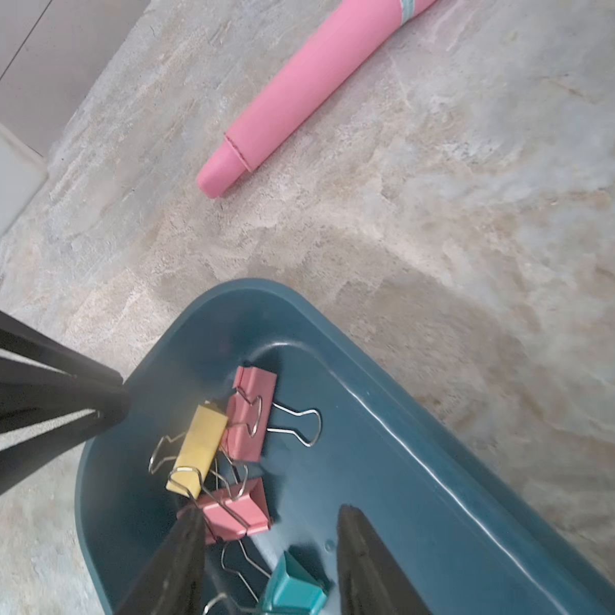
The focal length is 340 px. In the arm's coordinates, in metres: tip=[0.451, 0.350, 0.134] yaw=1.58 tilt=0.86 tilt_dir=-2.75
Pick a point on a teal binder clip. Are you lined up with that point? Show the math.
Teal binder clip: at (292, 588)
Where the gripper would land if lowered straight down: (349, 486)
Gap right in the picture ≈ -0.027 m
Gap up in the picture ≈ -0.045 m
Picture right, in the arm's axes = (cos(yaw), sin(yaw)) = (cos(1.58), sin(1.58)) = (-0.009, 1.000)
Picture up, in the arm's axes = (-sin(yaw), cos(yaw)) = (-1.000, -0.009)
Move = gap right × picture right + gap up × picture up = -0.027 × (-0.009, 1.000) + (-0.045) × (-1.000, -0.009) = (0.045, -0.027) m
New position = tip + move = (0.451, 0.350) + (0.045, -0.027) = (0.496, 0.323) m
Length of the move = √(0.045² + (-0.027)²) = 0.052 m
Lined up (within 0.02 m)? 0.052 ≥ 0.02, so no
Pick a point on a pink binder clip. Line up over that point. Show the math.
Pink binder clip: at (238, 511)
Where the gripper would land if lowered straight down: (349, 486)
Gap right in the picture ≈ -0.062 m
Gap up in the picture ≈ -0.014 m
Picture right, in the arm's axes = (cos(yaw), sin(yaw)) = (cos(1.58), sin(1.58)) = (-0.009, 1.000)
Picture up, in the arm's axes = (-sin(yaw), cos(yaw)) = (-1.000, -0.009)
Move = gap right × picture right + gap up × picture up = -0.062 × (-0.009, 1.000) + (-0.014) × (-1.000, -0.009) = (0.015, -0.062) m
New position = tip + move = (0.451, 0.350) + (0.015, -0.062) = (0.466, 0.288) m
Length of the move = √(0.015² + (-0.062)²) = 0.064 m
Lined up to begin with (within 0.02 m)? 0.064 ≥ 0.02, so no
